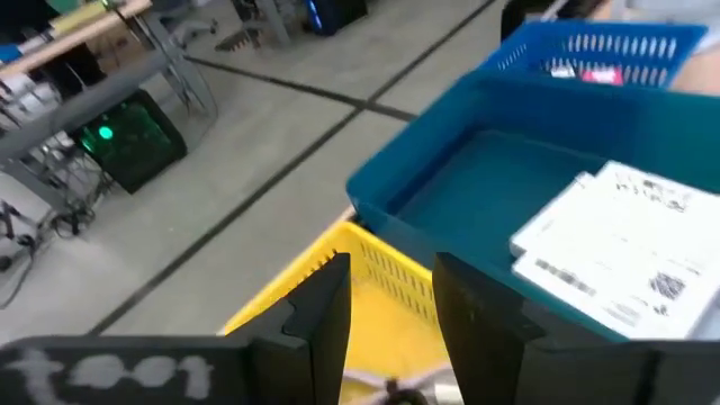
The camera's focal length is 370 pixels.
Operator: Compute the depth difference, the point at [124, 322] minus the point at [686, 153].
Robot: 4.3 feet
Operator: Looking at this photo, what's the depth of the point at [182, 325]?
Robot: 4.7 feet
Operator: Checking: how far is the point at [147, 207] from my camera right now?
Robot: 6.9 feet
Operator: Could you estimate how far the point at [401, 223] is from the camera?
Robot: 0.8 feet
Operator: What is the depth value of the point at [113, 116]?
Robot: 7.1 feet
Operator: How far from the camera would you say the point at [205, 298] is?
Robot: 4.9 feet
